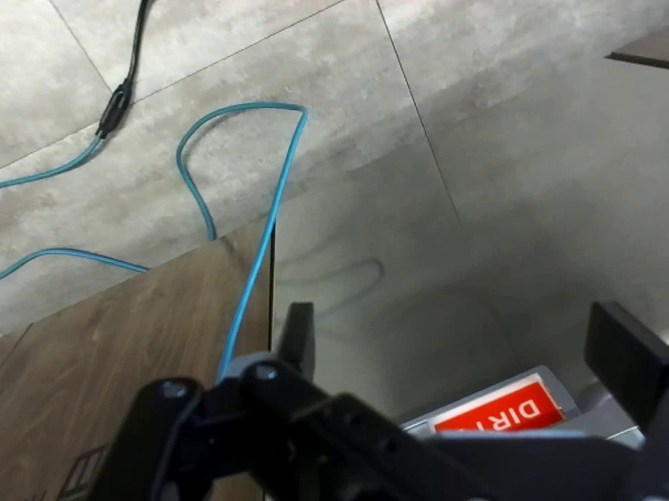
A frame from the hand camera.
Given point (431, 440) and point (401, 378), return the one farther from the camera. point (401, 378)
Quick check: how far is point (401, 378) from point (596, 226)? 8.8 inches
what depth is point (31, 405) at 26.8 inches
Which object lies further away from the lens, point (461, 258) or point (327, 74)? point (327, 74)
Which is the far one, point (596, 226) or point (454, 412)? point (596, 226)
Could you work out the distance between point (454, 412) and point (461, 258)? 7.6 inches
